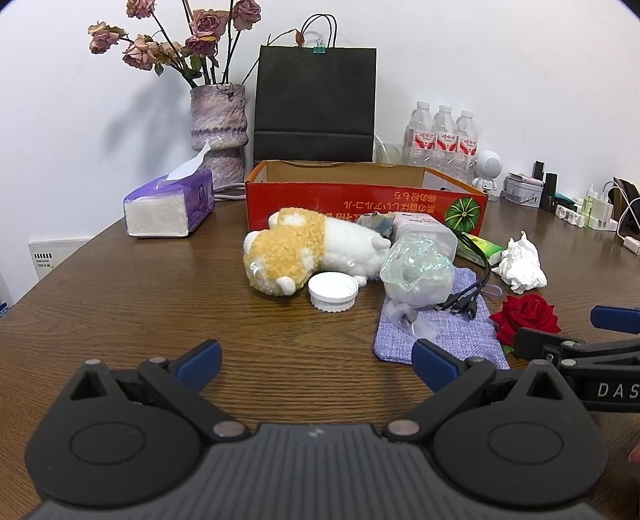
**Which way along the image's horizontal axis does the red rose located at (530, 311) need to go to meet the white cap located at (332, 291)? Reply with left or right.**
left

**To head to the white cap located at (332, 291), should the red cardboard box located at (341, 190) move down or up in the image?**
down

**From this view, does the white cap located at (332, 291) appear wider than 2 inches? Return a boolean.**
false

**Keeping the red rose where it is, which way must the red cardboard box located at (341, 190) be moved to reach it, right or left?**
right

